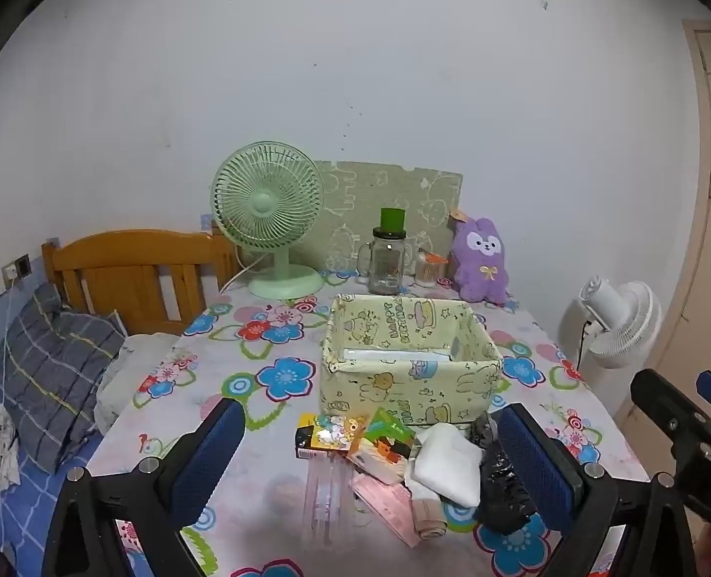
How far does point x=417, y=158 lie from the point of view of this shot in inches? Leave out the unit. 27.2
How far does point x=624, y=324 lie from the point of view of this shot in inches? Leave out the unit. 23.7
How far does point x=613, y=366 lie from the point of view of this shot in inches? Leave out the unit. 24.2
How far does point x=552, y=196 lie from the point of view of this shot in inches? Leave out the unit. 27.6
How far does point x=595, y=358 lie from the point of view of this shot in inches? Leave out the unit. 26.7
How far does point x=335, y=151 lie from the point of view of this shot in inches? Leave out the unit. 27.1
How far is point x=394, y=344 from where the picture was taken in inches? Leave out the unit. 17.6
